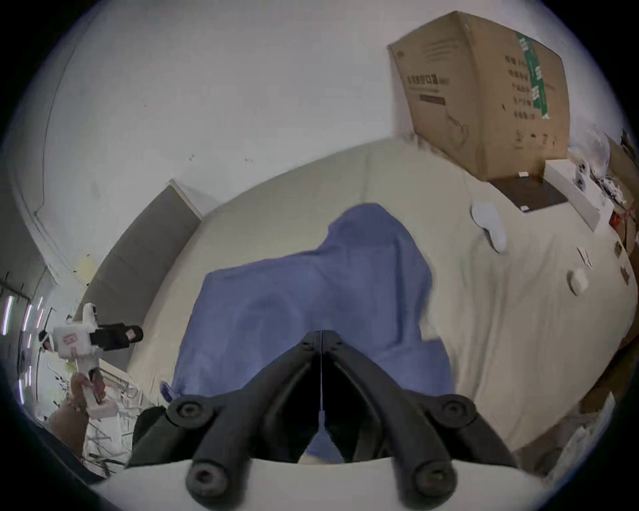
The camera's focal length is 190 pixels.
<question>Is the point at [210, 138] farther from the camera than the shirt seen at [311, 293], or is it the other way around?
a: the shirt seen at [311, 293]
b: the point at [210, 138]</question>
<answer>b</answer>
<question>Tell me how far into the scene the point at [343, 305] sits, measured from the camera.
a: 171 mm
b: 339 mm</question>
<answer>b</answer>
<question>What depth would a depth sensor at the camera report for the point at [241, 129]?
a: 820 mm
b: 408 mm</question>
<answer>a</answer>
